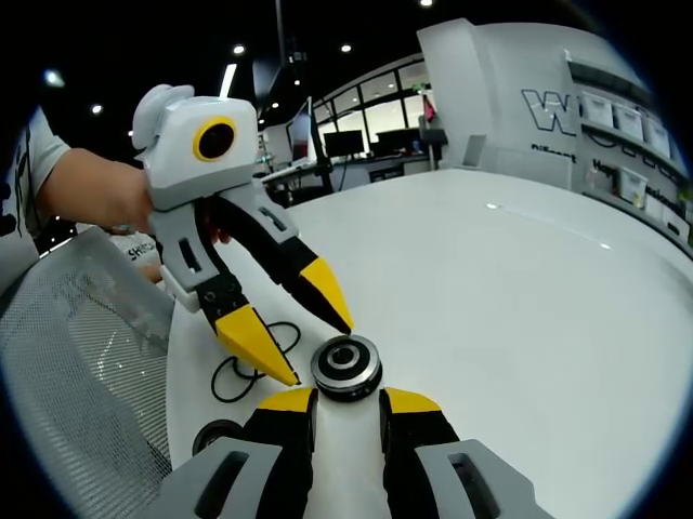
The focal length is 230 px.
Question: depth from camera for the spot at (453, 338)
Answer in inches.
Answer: About 5.9in from the camera.

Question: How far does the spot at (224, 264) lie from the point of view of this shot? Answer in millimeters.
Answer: It's about 109mm away.

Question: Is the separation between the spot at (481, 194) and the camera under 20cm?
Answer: no

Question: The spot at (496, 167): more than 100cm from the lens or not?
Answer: yes

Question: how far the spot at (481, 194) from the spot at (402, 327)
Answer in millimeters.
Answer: ~456mm

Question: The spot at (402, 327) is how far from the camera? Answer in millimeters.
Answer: It's roughly 170mm from the lens.

